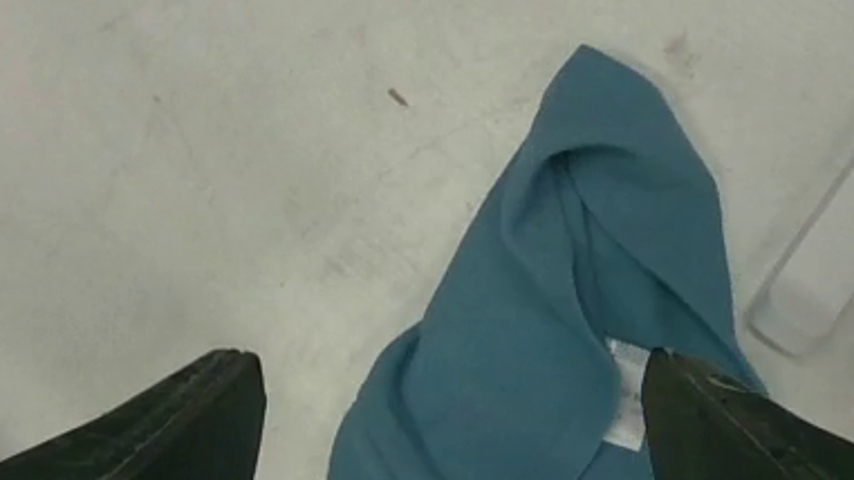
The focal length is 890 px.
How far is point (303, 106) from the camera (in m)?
0.424
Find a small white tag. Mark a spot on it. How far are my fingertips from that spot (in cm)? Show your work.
Where the fingertips would meet: pixel (437, 357), depth: about 14.9 cm
Small white tag: pixel (626, 434), depth: about 35.7 cm
Forward = object depth - fingertip depth = 35.7 - 14.9 = 20.8 cm
Right of the fingertips: about 7.2 cm
Down from the fingertips: about 5.8 cm
Straight-line distance = sqrt(forward^2 + right^2 + down^2) = sqrt(20.8^2 + 7.2^2 + 5.8^2) = 22.8 cm
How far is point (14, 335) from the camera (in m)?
0.446
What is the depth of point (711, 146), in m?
0.387
